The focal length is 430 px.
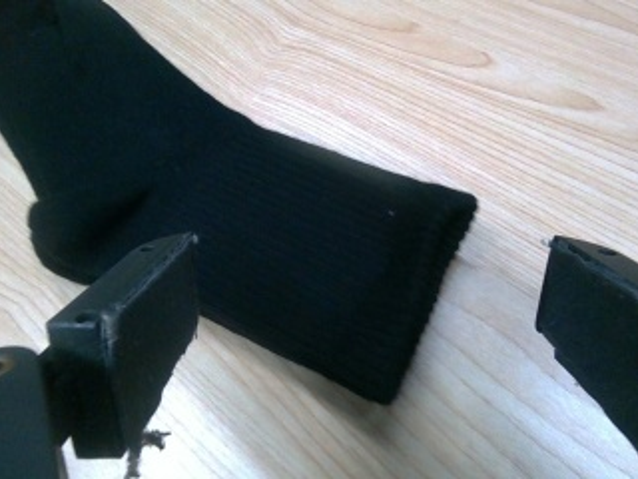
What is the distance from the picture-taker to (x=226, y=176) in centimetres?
16.9

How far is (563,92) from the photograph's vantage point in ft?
0.61

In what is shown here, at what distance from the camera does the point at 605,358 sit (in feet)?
0.25

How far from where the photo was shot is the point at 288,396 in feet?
0.45

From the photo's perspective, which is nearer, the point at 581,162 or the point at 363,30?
the point at 581,162

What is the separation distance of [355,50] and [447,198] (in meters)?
0.10

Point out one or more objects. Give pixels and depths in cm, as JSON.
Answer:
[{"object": "sock", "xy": [302, 270], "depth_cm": 14.8}]

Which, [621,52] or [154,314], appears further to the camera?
[621,52]

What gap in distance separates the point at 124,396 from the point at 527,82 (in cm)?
19.7

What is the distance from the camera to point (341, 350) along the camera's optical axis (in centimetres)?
13.4

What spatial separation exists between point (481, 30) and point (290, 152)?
11.9cm

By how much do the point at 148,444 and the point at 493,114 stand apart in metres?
0.18

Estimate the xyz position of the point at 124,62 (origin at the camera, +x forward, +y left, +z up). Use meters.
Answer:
(0.208, 0.093, 0.085)

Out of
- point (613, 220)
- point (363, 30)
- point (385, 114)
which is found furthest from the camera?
point (363, 30)

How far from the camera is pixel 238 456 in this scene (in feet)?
0.43

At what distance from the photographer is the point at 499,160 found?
0.17 m

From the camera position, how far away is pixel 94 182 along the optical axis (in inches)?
6.87

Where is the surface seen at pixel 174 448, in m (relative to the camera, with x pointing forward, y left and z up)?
(0.133, 0.044, -0.064)
